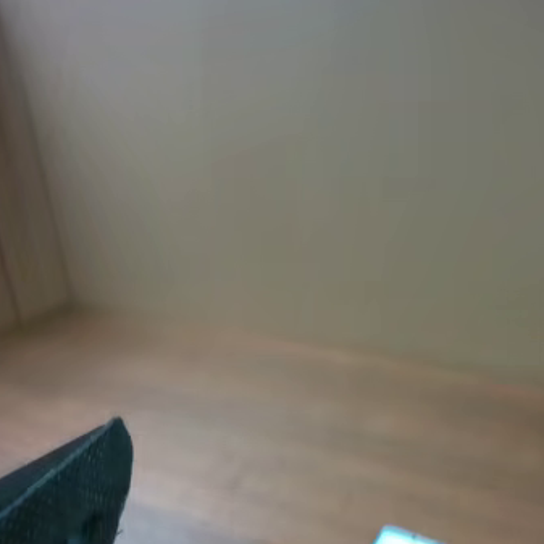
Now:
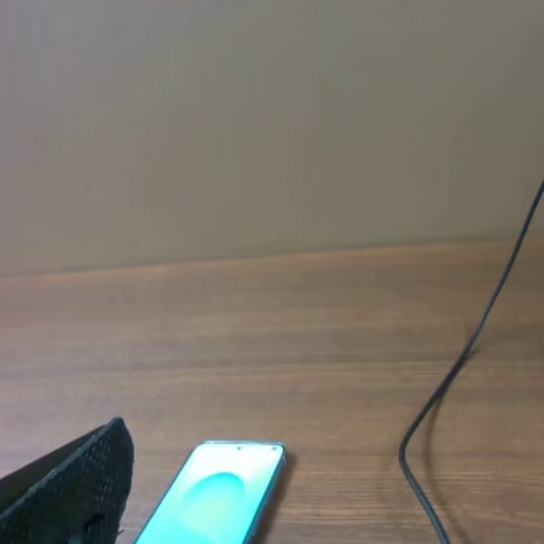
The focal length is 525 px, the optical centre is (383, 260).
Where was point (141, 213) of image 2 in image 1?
[340, 310]
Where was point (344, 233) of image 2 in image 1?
[497, 364]
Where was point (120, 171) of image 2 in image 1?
[334, 277]
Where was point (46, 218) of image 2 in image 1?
[269, 296]
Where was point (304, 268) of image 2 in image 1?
[460, 388]
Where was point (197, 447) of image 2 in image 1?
[383, 532]
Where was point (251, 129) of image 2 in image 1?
[442, 271]
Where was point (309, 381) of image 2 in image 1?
[462, 500]
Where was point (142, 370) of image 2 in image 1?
[337, 451]
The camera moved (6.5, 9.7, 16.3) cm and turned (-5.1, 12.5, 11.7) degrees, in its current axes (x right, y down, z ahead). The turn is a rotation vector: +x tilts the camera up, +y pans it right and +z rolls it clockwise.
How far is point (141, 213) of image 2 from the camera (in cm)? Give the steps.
Match in image 1: (340, 310)
Lens distortion: small
Corrected for the turn = (340, 310) rotated by (5.1, -12.5, -11.7) degrees = (229, 284)
Disparity in x = 229 − 141 = 88 px
Pixels from centre = 229 − 383 = -154 px
Depth = (focal length × move right − pixels from centre × move ahead) / disparity = (525 × 6.5 − (-154) × 16.3) / 88 = (3412.5 − (-2510.2)) / 88 = 5922.7 / 88 = 67.3 cm
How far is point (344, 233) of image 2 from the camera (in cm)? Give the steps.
Match in image 1: (497, 364)
Lens distortion: small
Corrected for the turn = (497, 364) rotated by (5.1, -12.5, -11.7) degrees = (394, 301)
Disparity in y = 301 − 233 = 68 px
Pixels from centre = 301 − 260 = 41 px
Depth = (focal length × move down − pixels from centre × move ahead) / disparity = (525 × 9.7 − 41 × 16.3) / 68 = (5092.5 − 668.3) / 68 = 4424.2 / 68 = 65.1 cm
